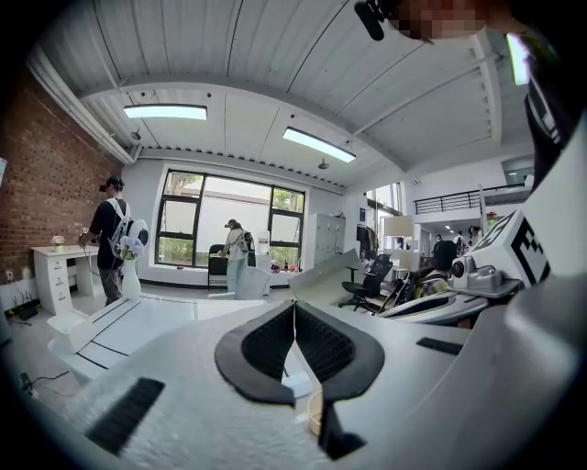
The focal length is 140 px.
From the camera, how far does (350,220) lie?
372.7 cm

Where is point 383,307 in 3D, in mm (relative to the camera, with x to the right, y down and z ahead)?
(817, 678, 1016)

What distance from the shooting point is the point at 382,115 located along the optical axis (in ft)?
4.062

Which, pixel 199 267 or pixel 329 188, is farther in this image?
pixel 329 188

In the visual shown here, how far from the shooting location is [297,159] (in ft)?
9.042

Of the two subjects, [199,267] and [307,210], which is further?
[307,210]

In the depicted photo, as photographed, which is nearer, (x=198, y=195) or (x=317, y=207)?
(x=198, y=195)

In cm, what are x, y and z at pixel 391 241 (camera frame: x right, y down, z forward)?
(345.2, 33.5, 424.1)

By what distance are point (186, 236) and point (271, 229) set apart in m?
2.032

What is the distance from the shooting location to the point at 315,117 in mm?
1411

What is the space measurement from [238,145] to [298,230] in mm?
2533

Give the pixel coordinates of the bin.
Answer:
[315,414]

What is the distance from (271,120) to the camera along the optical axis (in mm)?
1727

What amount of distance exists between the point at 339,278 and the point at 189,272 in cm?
322.4

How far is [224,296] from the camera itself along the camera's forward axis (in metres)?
1.399

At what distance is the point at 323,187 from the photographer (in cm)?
367.9

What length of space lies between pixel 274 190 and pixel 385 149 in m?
2.683

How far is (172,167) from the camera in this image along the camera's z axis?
2411mm
